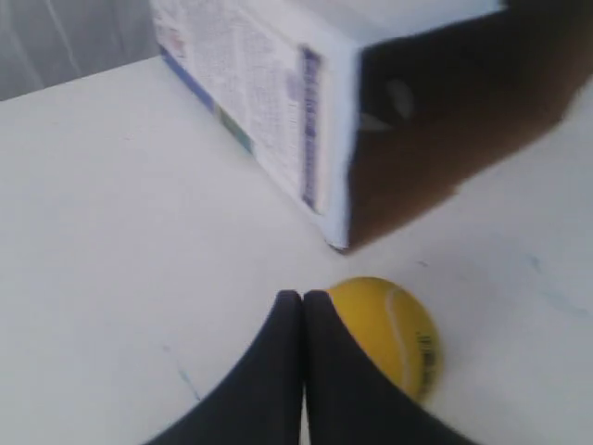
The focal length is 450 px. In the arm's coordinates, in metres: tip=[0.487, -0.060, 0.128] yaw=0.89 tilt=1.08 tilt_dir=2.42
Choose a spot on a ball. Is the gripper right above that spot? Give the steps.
Ball: pixel (389, 336)
Spot straight below the gripper: (279, 436)
Error right in the image ≈ 0.040 m
Error up in the image ≈ 0.025 m
Image right, in the arm's axes = (cos(yaw), sin(yaw)) = (cos(0.89), sin(0.89)) = (0.629, 0.777)
Image up, in the arm's axes = (-sin(yaw), cos(yaw)) = (-0.777, 0.629)
Move = error right × image right + error up × image up = 0.040 × (0.629, 0.777) + 0.025 × (-0.777, 0.629) = (0.006, 0.047) m
New position = tip + move = (0.487, -0.060) + (0.006, 0.047) = (0.493, -0.013) m
Length of the move = √(0.006² + 0.047²) = 0.047 m
Lined up (within 0.02 m)? 0.047 ≥ 0.02, so no
